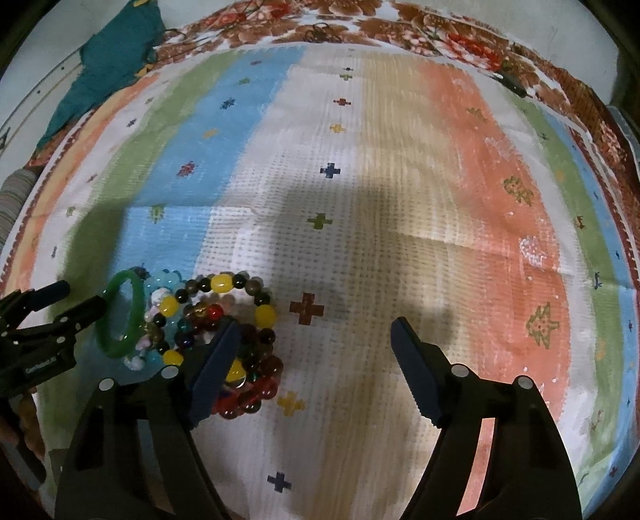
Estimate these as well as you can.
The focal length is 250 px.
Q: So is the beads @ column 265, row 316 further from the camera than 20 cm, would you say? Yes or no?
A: No.
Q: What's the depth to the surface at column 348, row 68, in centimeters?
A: 27.4 cm.
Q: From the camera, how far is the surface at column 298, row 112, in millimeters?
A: 226 mm.
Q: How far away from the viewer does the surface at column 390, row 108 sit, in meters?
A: 0.228 m.
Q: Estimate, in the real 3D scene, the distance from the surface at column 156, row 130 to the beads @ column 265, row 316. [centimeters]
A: 29.7 cm.
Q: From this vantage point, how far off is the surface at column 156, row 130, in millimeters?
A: 240 mm.
